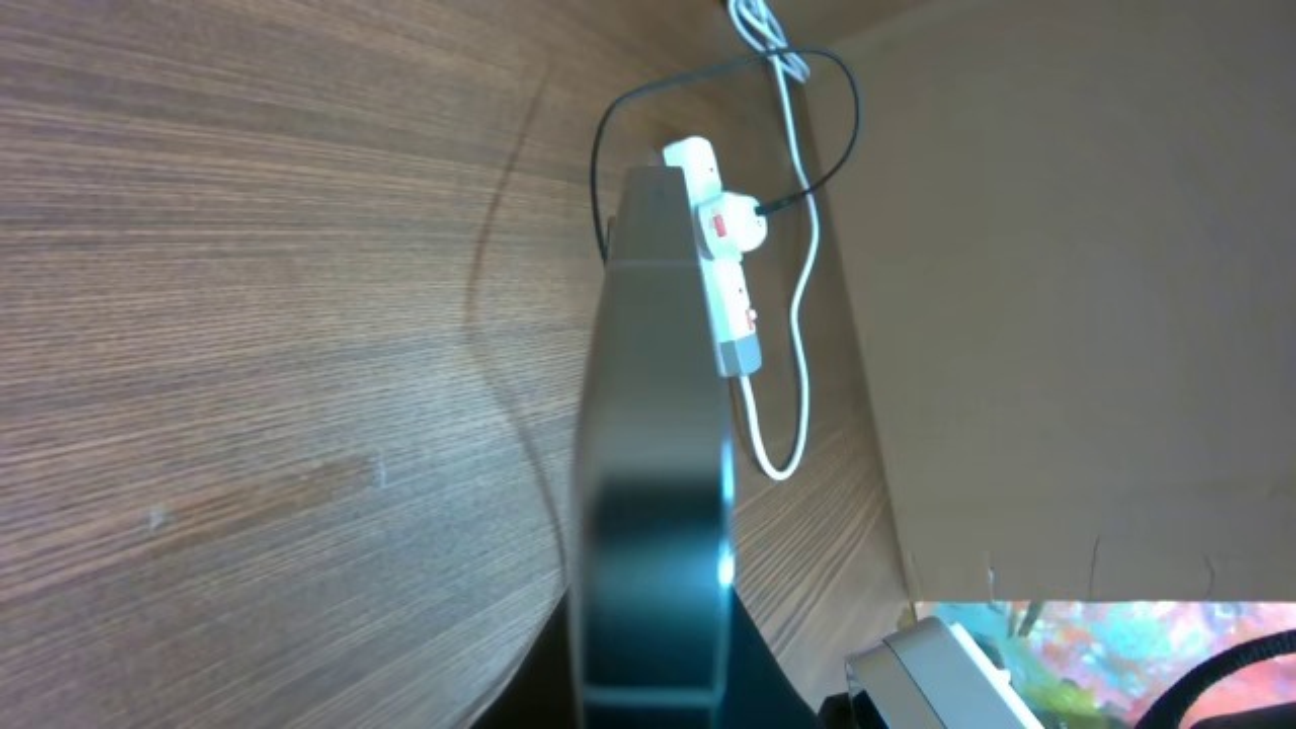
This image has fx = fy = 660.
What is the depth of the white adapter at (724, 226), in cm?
55.9
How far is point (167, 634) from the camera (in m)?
0.22
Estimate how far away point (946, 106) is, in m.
0.82
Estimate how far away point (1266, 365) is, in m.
0.69
